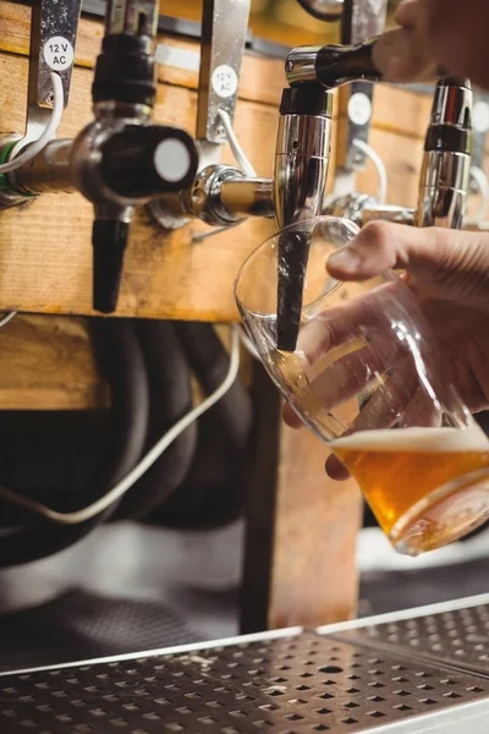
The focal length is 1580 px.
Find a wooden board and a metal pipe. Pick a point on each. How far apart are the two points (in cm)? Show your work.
Wooden board: pixel (297, 527), depth ≈ 107.4 cm
Metal pipe: pixel (47, 171), depth ≈ 82.6 cm
Gap in the image plane ≈ 25.3 cm
Depth gap = 107.4 - 82.6 = 24.8 cm
Straight-line distance = sqrt(gap in the image plane^2 + depth gap^2) = sqrt(25.3^2 + 24.8^2) = 35.4 cm
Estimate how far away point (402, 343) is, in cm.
79.7
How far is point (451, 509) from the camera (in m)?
0.773
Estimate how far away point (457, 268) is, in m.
0.822
